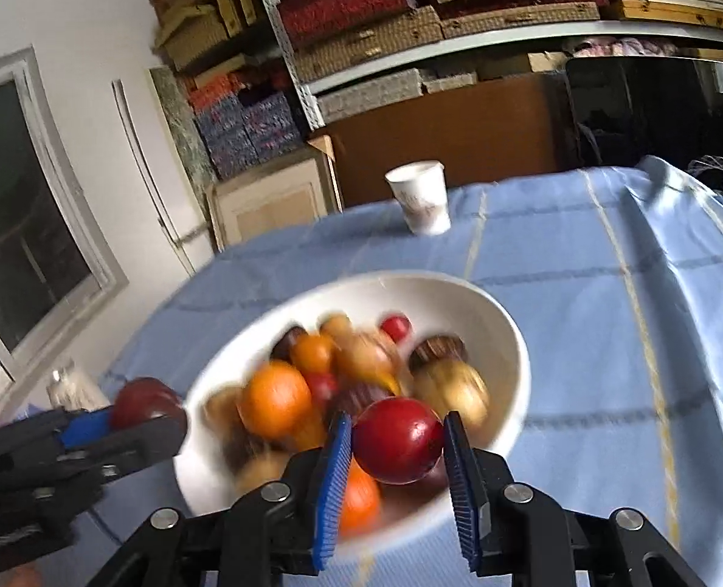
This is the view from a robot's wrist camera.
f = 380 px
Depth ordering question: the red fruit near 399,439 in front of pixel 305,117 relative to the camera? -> Yes
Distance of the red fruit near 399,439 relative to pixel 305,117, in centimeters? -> Close to 150.7 cm.
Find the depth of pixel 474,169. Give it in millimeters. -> 1192 mm from the camera.
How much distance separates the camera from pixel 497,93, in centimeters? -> The depth is 104.1 cm.
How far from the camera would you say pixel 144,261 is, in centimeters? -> I'd estimate 138.1 cm.
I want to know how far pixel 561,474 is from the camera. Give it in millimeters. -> 163 mm.
